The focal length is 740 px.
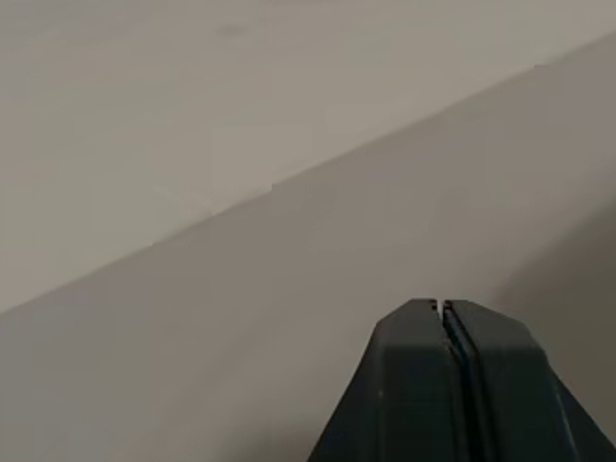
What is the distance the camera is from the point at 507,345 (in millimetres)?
75

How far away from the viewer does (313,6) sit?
30.4 centimetres

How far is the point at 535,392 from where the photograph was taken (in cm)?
6.8

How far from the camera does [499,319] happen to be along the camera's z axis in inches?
3.33

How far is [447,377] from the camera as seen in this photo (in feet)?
0.236

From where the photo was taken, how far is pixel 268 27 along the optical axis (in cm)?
29.5

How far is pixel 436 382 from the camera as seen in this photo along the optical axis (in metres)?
0.071

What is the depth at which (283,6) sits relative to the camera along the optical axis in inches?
12.05

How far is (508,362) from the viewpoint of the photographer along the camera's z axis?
7.2 centimetres

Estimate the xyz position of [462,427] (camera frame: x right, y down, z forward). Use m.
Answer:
(0.014, 0.018, 0.067)
